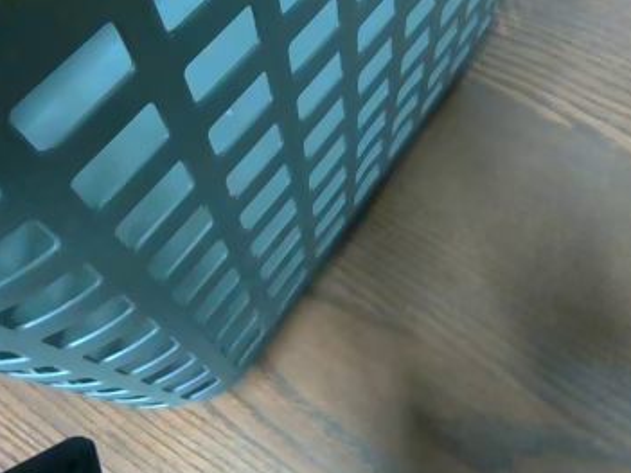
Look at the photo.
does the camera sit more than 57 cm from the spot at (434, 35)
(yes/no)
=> No.
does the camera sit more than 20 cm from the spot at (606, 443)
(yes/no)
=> Yes.
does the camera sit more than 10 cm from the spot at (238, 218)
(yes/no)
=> Yes.
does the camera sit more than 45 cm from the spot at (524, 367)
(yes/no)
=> No.
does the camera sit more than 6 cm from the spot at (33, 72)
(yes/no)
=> Yes.
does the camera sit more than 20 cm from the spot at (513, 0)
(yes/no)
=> Yes.
